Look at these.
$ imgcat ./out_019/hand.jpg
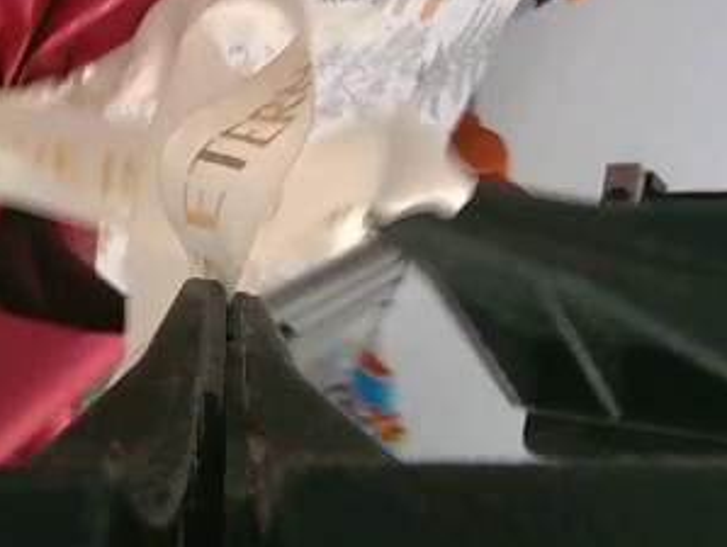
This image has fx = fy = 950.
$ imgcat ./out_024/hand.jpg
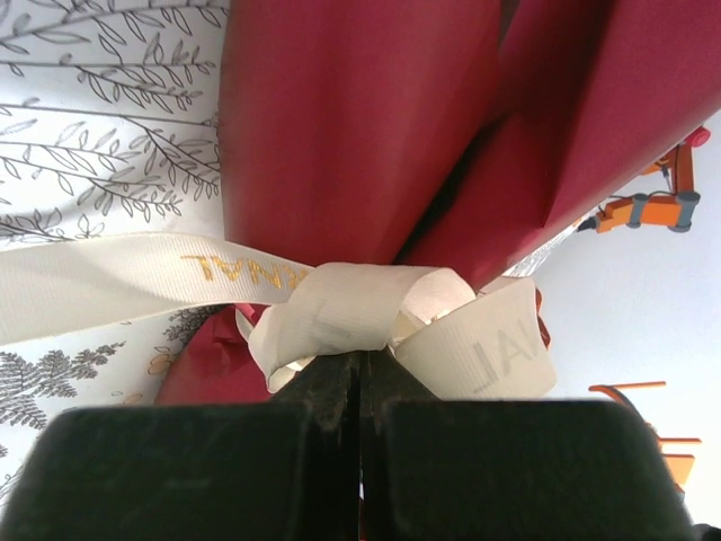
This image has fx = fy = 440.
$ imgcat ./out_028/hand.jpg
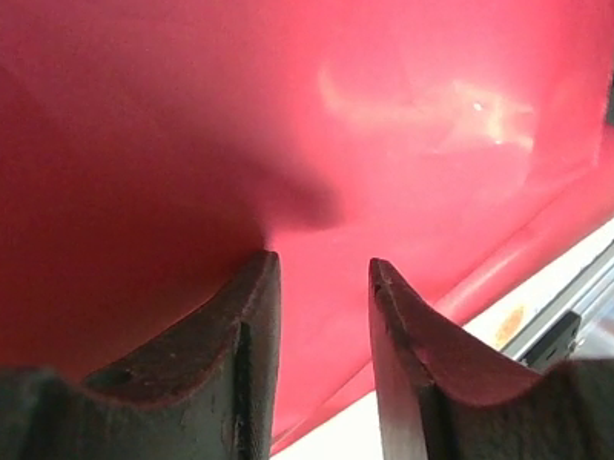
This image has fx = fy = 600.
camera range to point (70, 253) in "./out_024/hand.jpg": 12 centimeters.
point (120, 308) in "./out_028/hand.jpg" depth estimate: 13 centimeters.
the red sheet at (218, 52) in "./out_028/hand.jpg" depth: 11 centimeters.
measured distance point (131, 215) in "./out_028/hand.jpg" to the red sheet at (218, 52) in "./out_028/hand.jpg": 4 centimeters.
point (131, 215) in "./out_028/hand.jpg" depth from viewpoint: 12 centimeters.
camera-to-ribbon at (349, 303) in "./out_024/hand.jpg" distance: 11 centimeters.
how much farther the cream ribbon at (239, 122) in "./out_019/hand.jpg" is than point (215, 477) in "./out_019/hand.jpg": 7 centimeters.
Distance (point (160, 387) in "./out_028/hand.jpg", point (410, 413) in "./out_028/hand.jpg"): 4 centimeters.
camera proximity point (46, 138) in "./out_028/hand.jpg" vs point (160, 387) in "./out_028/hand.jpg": Point (160, 387) in "./out_028/hand.jpg".
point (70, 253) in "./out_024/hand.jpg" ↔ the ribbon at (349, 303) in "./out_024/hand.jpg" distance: 8 centimeters.
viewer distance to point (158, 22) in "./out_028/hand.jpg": 10 centimeters.
